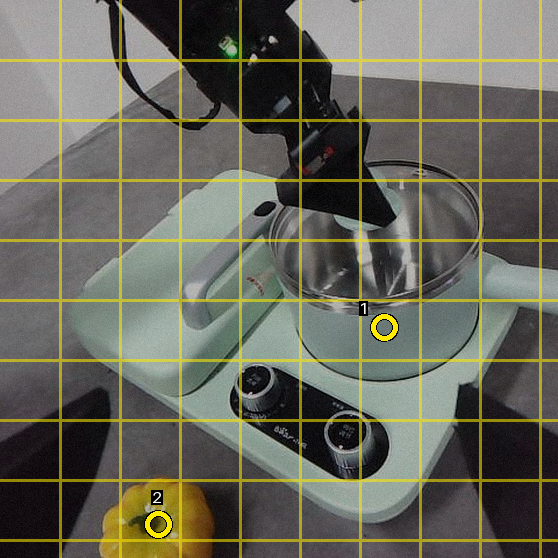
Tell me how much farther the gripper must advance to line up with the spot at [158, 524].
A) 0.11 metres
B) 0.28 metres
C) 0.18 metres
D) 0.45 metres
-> C
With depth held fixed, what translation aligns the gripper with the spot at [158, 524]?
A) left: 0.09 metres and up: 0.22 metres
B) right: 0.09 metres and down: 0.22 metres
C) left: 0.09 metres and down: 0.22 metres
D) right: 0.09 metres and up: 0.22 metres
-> C
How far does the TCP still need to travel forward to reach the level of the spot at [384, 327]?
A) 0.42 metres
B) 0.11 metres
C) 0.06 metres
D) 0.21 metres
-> D
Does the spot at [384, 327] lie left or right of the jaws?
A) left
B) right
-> B
